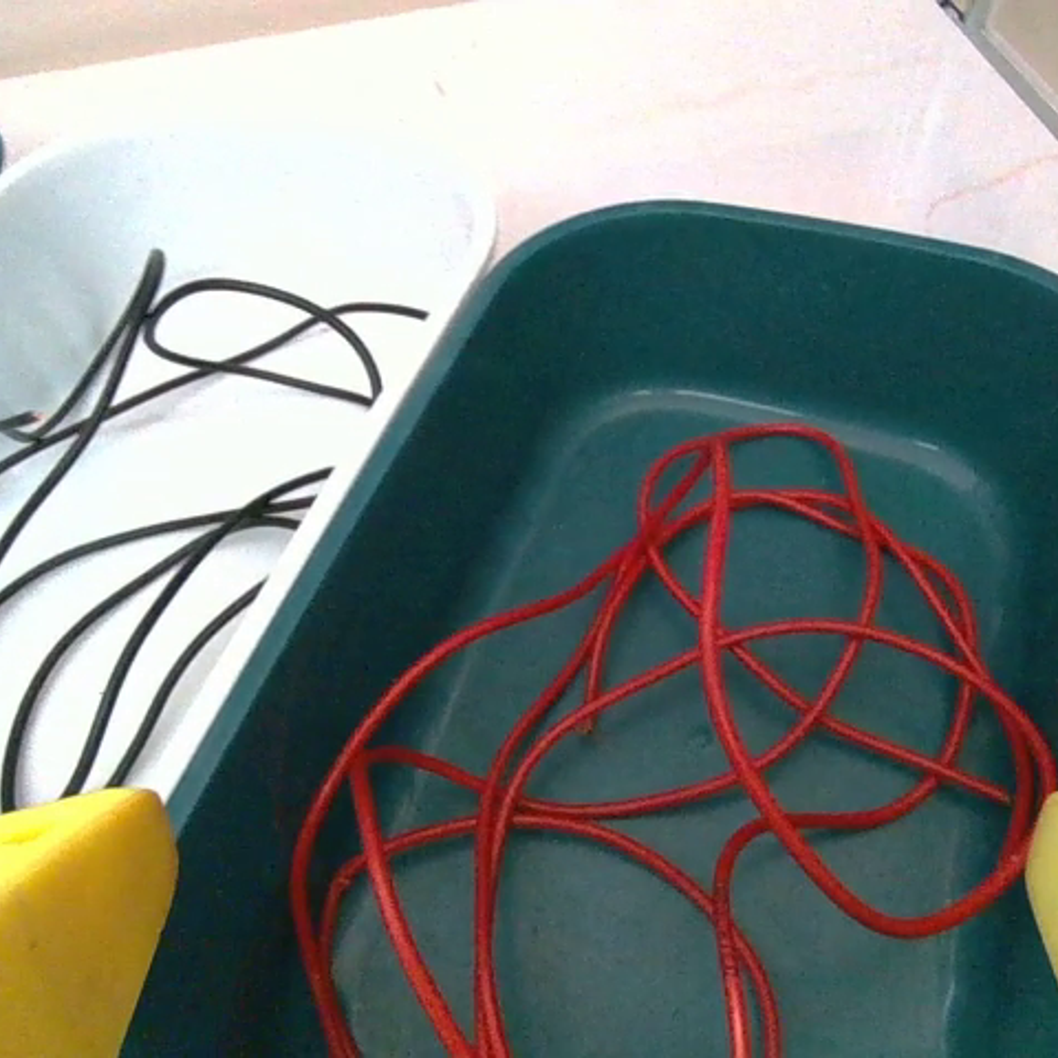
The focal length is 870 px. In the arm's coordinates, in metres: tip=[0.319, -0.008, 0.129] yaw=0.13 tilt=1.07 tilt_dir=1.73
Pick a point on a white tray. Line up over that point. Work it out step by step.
White tray: at (331, 214)
Where the gripper would land: (627, 981)
Error right in the image ~ -0.093 m
Error up in the image ~ 0.223 m
Image right, in the arm's axes = (cos(yaw), sin(yaw)) = (cos(0.13), sin(0.13)) = (0.992, 0.130)
Image up, in the arm's axes = (-sin(yaw), cos(yaw)) = (-0.130, 0.992)
Move = error right * image right + error up * image up = -0.093 * (0.992, 0.130) + 0.223 * (-0.130, 0.992) = (-0.121, 0.209) m
Goal = tip + move = (0.319, -0.008) + (-0.121, 0.209) = (0.198, 0.201) m
Length of the move = sqrt((-0.121)**2 + 0.209**2) = 0.241 m
Lined up before moving (within 0.02 m)? 0.241 >= 0.02, so no
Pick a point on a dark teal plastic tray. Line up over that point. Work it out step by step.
Dark teal plastic tray: at (1001, 408)
Where the gripper would land: (627, 981)
Error right in the image ~ 0.105 m
Error up in the image ~ 0.134 m
Image right, in the arm's axes = (cos(yaw), sin(yaw)) = (cos(0.13), sin(0.13)) = (0.992, 0.130)
Image up, in the arm's axes = (-sin(yaw), cos(yaw)) = (-0.130, 0.992)
Move = error right * image right + error up * image up = 0.105 * (0.992, 0.130) + 0.134 * (-0.130, 0.992) = (0.087, 0.147) m
Goal = tip + move = (0.319, -0.008) + (0.087, 0.147) = (0.406, 0.139) m
Length of the move = sqrt(0.087**2 + 0.147**2) = 0.171 m
Lined up before moving (within 0.02 m)? 0.171 >= 0.02, so no
